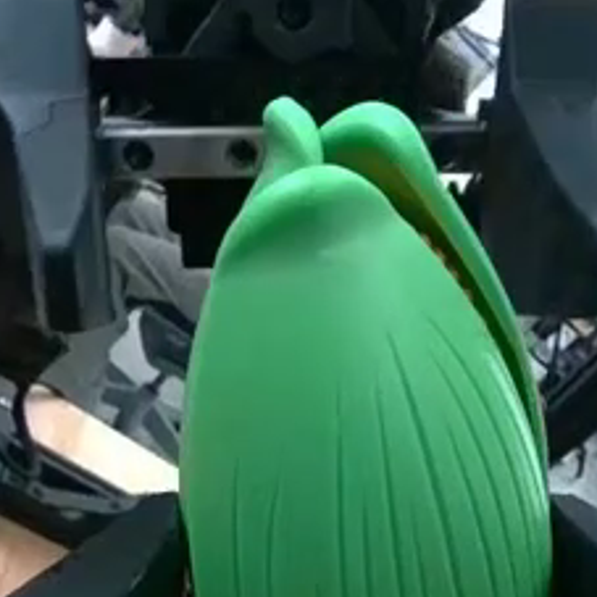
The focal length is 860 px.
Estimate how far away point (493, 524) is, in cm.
8.6
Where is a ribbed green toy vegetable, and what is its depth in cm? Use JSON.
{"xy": [361, 472], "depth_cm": 8.2}
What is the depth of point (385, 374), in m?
0.08
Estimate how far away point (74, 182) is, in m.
0.12
